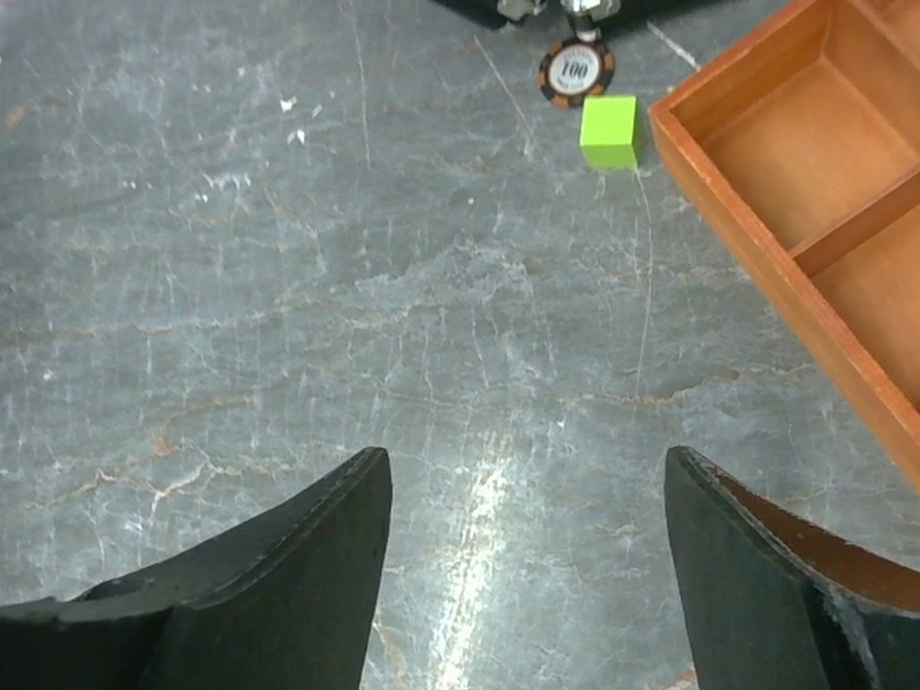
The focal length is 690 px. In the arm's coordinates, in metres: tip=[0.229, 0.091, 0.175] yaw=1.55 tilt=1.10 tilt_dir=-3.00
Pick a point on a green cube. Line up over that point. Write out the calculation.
Green cube: pixel (613, 109)
Where the gripper would land: (639, 488)
Error right in the image ≈ -0.004 m
Error up in the image ≈ 0.173 m
Image right, in the arm's axes = (cos(yaw), sin(yaw)) = (cos(1.55), sin(1.55)) = (0.021, 1.000)
Image up, in the arm's axes = (-sin(yaw), cos(yaw)) = (-1.000, 0.021)
Move = error right × image right + error up × image up = -0.004 × (0.021, 1.000) + 0.173 × (-1.000, 0.021) = (-0.173, 0.000) m
Goal = tip + move = (0.229, 0.091) + (-0.173, 0.000) = (0.056, 0.091) m
Length of the move = √((-0.173)² + 0.000²) = 0.173 m
Lined up before moving (within 0.02 m)? 0.173 ≥ 0.02, so no
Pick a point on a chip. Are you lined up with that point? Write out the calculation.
Chip: pixel (577, 70)
Where the gripper would land: (639, 488)
Error right in the image ≈ -0.025 m
Error up in the image ≈ 0.213 m
Image right, in the arm's axes = (cos(yaw), sin(yaw)) = (cos(1.55), sin(1.55)) = (0.021, 1.000)
Image up, in the arm's axes = (-sin(yaw), cos(yaw)) = (-1.000, 0.021)
Move = error right × image right + error up × image up = -0.025 × (0.021, 1.000) + 0.213 × (-1.000, 0.021) = (-0.214, -0.021) m
Goal = tip + move = (0.229, 0.091) + (-0.214, -0.021) = (0.015, 0.070) m
Length of the move = √((-0.214)² + (-0.021)²) = 0.215 m
Lined up (within 0.02 m)? 0.215 ≥ 0.02, so no
